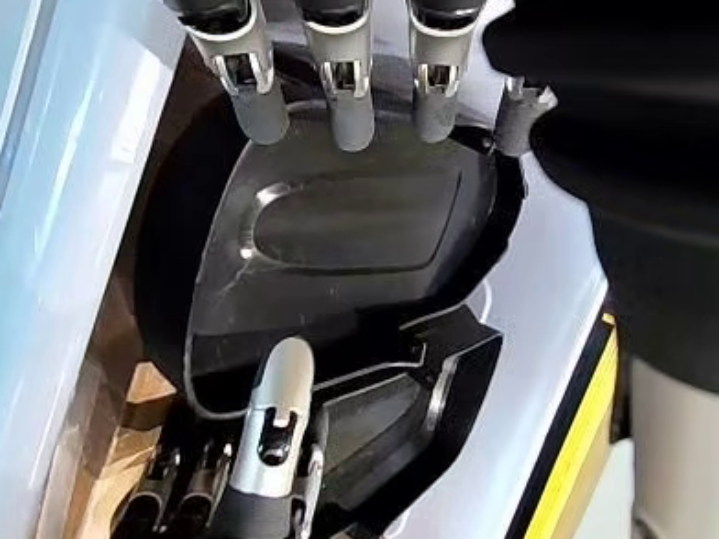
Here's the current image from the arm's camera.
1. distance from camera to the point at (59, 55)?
approximately 12.1 cm
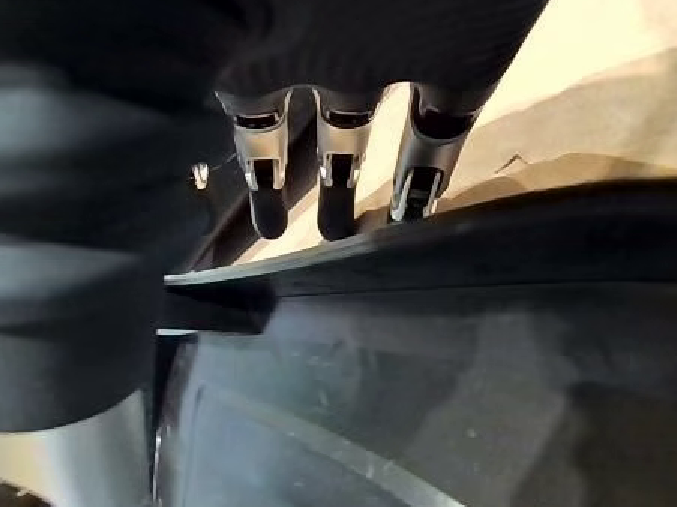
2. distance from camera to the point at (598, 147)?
approximately 11.3 cm
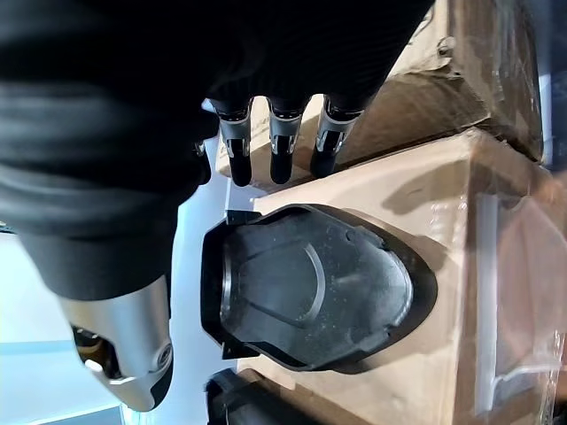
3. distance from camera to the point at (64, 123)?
approximately 4.2 cm
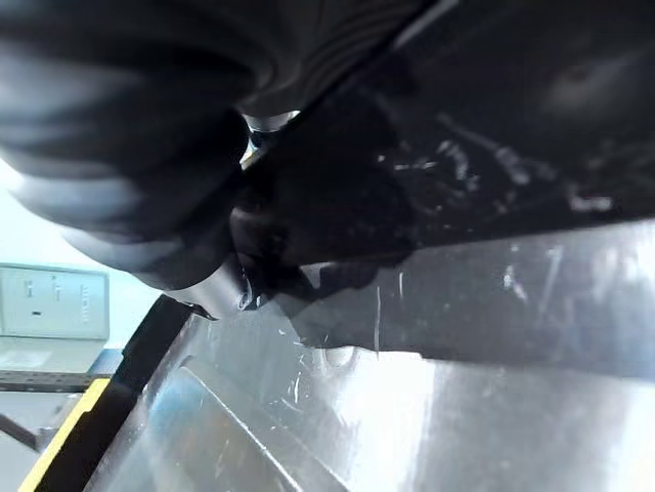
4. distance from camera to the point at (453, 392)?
approximately 6.8 cm
